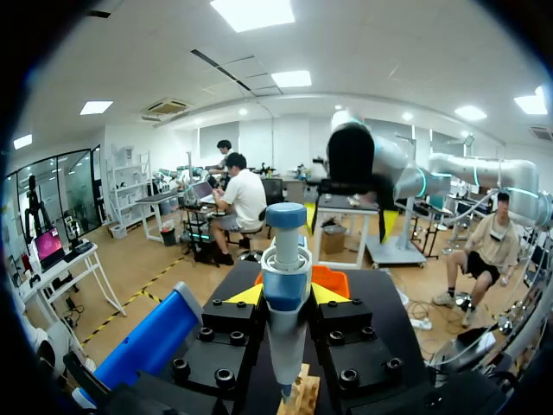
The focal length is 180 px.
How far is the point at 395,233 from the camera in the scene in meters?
2.956

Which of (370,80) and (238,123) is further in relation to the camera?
(238,123)

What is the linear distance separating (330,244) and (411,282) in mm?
1172

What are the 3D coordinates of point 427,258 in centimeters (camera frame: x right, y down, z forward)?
(205.4, 60.7, 201.4)

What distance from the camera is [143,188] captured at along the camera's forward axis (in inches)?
146.81

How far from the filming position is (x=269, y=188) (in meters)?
3.303

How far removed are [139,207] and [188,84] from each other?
10.128ft

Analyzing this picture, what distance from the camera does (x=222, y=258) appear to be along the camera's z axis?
217.3 cm

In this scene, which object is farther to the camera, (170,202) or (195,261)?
(170,202)

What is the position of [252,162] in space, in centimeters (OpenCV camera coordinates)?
(-97.0, -160.3, 533.3)

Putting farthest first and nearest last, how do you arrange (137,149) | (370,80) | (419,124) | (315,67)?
(419,124), (137,149), (370,80), (315,67)

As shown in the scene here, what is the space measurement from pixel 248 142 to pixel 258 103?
185.8cm

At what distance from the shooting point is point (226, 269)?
6.734ft

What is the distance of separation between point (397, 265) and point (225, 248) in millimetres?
2187

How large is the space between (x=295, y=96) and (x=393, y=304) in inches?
148.12

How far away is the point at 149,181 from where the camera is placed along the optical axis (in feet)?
12.143

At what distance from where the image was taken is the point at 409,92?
2147 mm

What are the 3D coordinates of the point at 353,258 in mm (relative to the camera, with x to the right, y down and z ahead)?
(914, 569, 2273)

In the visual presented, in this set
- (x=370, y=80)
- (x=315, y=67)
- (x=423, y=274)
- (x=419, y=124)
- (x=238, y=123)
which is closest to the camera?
(x=423, y=274)

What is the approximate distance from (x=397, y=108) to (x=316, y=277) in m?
4.226

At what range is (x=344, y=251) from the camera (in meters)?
2.466

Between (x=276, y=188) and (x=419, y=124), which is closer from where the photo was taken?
(x=276, y=188)

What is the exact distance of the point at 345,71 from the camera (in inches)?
79.06
